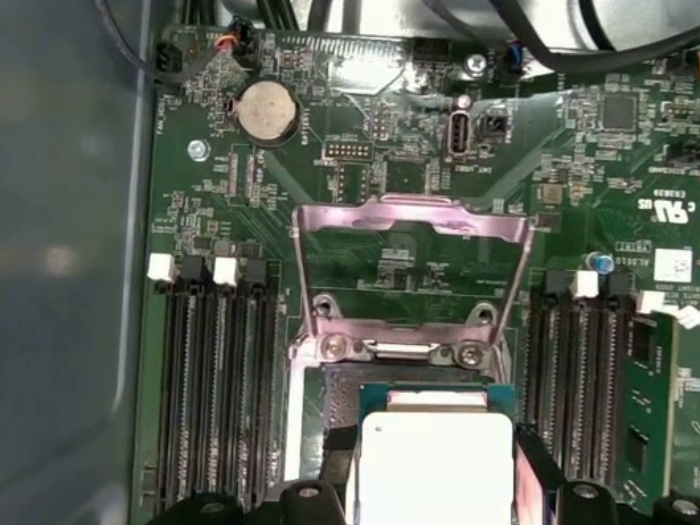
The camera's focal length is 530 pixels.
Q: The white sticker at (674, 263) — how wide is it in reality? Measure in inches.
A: 0.5 inches
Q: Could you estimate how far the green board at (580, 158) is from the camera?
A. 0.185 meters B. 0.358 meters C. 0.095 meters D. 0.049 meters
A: A
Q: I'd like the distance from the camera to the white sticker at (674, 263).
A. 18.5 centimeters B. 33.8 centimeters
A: A
